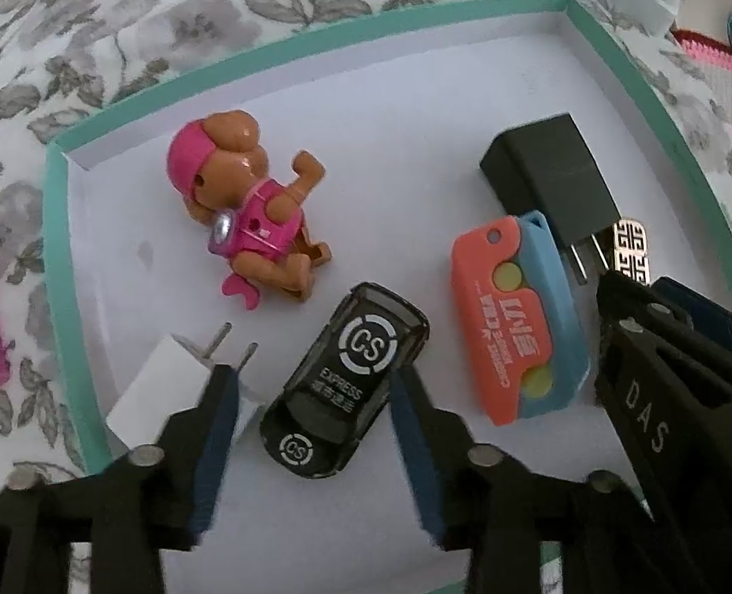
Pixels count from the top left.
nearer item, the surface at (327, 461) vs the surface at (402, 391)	the surface at (402, 391)
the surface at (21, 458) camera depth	144 millimeters
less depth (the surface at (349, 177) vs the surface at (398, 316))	the surface at (398, 316)
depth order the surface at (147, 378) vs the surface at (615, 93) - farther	the surface at (615, 93)
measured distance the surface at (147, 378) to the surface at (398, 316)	87 millimeters
